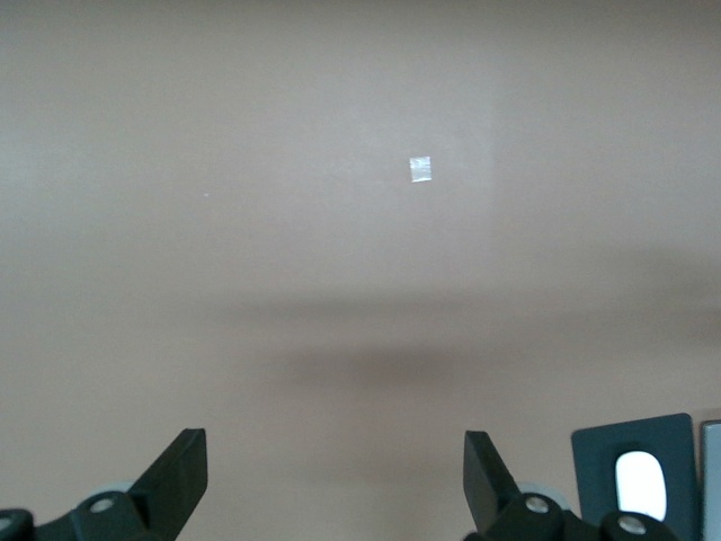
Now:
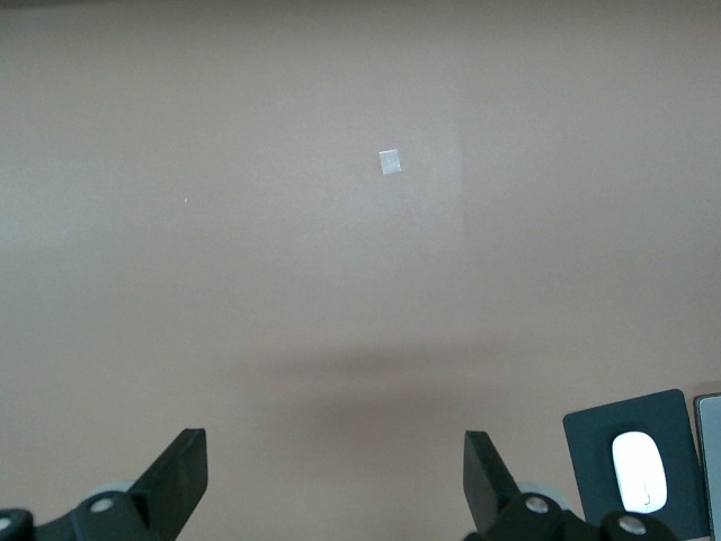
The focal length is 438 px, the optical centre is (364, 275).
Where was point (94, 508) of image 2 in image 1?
on the gripper
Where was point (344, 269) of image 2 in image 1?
[365, 276]
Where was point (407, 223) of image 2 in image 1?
[433, 233]
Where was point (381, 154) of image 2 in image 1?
[411, 161]
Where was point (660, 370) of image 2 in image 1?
[672, 394]
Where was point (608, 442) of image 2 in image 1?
[613, 459]
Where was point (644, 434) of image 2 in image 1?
[649, 454]
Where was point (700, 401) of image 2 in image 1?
[707, 427]
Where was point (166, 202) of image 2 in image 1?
[185, 195]
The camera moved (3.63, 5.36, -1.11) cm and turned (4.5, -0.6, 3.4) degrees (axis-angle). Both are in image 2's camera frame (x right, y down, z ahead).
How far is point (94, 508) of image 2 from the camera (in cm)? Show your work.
In image 1: it moves with the camera, so can't triangulate
Estimated depth ≈ 10.4 cm
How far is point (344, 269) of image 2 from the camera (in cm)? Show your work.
In image 1: (365, 276)
Lens distortion: small
Corrected for the turn = (365, 276) rotated by (-4.5, 0.6, -3.4) degrees = (371, 310)
Shift in y = 310 - 269 = 41 px
Pixels from centre = 310 - 275 = 35 px
Depth = (focal length · move down - pixels from centre · move ahead) / shift = (438 · 5.36 - 35 · (-1.11)) / 41 = (2347.68 - (-38.85)) / 41 = 2386.53 / 41 = 58.2 cm
